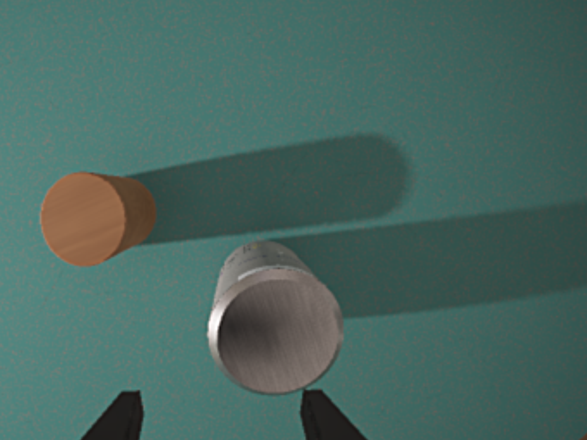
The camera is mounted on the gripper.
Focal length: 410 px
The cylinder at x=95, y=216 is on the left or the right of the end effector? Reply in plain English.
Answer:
That's left.
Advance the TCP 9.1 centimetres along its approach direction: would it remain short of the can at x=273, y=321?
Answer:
No.
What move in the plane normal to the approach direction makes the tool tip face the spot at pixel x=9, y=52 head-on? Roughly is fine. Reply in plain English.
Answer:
Slide 18 centimetres to the left and 16 centimetres up.
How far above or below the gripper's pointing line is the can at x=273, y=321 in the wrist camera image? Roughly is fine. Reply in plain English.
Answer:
Should be 1 centimetre up.
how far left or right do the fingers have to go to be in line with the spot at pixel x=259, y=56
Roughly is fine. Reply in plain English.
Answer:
About 3 centimetres to the right.
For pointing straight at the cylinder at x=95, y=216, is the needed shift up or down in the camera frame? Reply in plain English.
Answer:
Move the hand up.
